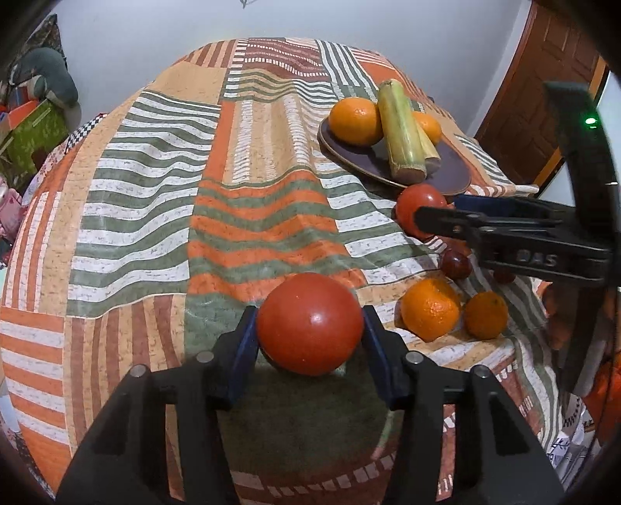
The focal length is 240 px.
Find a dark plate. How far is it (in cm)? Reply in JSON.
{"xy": [451, 179], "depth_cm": 23.4}
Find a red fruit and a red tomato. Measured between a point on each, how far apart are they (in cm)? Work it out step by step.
Red fruit: pixel (456, 265), depth ≈ 15.6 cm
Red tomato: pixel (309, 321), depth ≈ 9.0 cm
Gap in the image plane ≈ 11.1 cm
Depth gap = 15.6 − 9.0 = 6.6 cm
Straight-line distance = √(gap in the image plane² + depth gap²) = √(11.1² + 6.6²) = 12.9 cm
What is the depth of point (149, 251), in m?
0.143
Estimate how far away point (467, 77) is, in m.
1.206
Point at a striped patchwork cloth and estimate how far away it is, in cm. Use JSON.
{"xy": [205, 192], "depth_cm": 17.4}
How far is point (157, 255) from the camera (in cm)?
13.9
